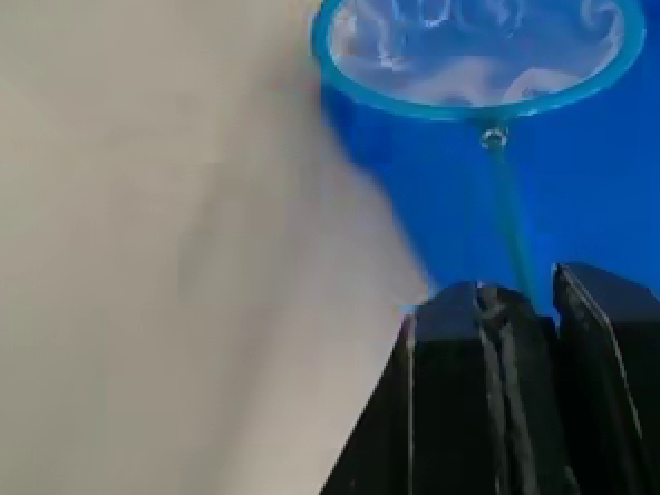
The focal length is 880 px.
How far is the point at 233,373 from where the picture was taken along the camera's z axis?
0.276 m

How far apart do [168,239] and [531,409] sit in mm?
244

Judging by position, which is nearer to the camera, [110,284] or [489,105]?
[489,105]

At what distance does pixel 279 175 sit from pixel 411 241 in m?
0.053

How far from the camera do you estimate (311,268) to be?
0.299 metres

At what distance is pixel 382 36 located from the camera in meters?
0.204

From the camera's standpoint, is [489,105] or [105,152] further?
[105,152]

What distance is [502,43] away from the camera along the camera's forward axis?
19.6cm

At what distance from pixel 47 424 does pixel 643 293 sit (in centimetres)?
21.9

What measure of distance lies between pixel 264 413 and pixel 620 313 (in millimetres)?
208

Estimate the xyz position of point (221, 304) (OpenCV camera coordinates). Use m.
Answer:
(-0.034, 0.018, 0.289)

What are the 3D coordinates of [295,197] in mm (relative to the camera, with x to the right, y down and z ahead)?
(-11, -18, 313)

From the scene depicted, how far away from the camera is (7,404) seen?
0.861 feet

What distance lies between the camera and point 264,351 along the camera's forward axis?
0.924ft

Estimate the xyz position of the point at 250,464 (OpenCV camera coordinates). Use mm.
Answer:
(-23, 64, 261)

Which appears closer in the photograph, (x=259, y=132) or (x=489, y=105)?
(x=489, y=105)

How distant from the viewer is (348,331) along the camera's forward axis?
11.32 inches

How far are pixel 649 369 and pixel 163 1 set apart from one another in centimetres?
32.6

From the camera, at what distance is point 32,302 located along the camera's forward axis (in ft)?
0.923

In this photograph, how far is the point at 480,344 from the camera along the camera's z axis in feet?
0.233

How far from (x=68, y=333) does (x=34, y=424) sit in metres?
0.030
